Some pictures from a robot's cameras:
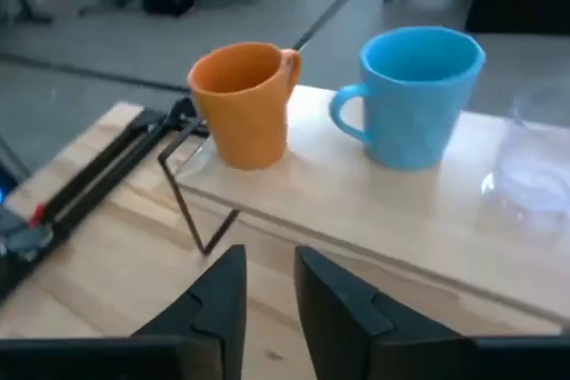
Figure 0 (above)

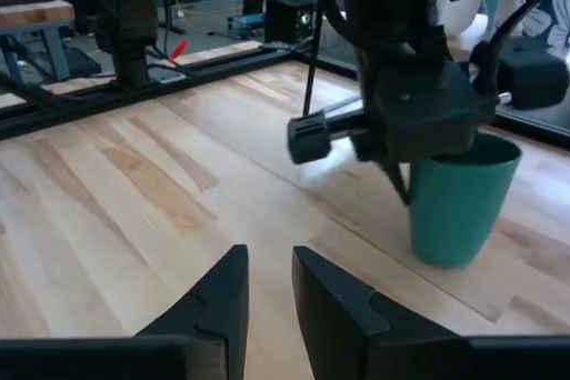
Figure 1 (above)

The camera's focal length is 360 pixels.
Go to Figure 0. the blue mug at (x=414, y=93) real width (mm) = 83
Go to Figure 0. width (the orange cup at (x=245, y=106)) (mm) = 86
